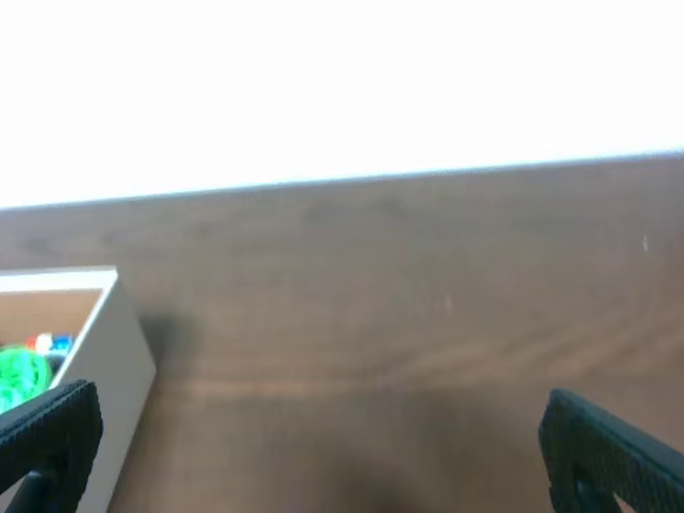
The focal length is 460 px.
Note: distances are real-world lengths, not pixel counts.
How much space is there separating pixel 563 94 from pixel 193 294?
0.486 metres

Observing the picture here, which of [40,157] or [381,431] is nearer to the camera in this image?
[381,431]

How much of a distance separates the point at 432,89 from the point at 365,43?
0.315 feet

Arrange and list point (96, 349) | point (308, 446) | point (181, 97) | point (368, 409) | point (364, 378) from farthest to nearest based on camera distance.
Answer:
point (181, 97), point (364, 378), point (368, 409), point (308, 446), point (96, 349)

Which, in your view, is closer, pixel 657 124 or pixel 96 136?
pixel 96 136

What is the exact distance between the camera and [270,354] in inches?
14.73

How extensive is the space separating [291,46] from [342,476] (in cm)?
42.9

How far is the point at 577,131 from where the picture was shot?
597mm

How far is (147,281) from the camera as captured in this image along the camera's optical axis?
456 millimetres

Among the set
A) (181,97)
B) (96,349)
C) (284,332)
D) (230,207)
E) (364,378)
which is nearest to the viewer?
(96,349)

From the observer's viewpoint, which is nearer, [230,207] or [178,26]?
[178,26]

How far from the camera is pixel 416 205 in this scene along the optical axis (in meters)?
0.559

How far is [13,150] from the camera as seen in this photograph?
0.541m

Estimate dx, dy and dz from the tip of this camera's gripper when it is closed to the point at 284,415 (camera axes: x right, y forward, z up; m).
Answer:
(-0.035, 0.232, -0.079)

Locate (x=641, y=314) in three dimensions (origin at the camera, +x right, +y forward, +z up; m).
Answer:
(0.250, 0.400, -0.048)

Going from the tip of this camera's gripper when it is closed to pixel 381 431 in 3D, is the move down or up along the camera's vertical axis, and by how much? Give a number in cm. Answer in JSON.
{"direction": "down", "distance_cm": 8.4}

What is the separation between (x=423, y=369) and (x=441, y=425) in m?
0.049

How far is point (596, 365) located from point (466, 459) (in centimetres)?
13.5

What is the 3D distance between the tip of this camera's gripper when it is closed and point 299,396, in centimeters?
25.6

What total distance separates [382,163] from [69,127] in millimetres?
385

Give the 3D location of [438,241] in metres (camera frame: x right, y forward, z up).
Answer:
(0.101, 0.496, 0.016)

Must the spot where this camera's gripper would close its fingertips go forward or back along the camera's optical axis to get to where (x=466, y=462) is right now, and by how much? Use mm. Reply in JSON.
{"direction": "forward", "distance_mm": 202}

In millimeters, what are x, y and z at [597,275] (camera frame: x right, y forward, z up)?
(238, 444, -18)

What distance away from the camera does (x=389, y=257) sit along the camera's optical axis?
1.567 ft

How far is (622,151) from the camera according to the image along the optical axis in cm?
62.0

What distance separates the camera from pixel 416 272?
1.490ft

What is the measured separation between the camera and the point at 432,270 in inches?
18.02
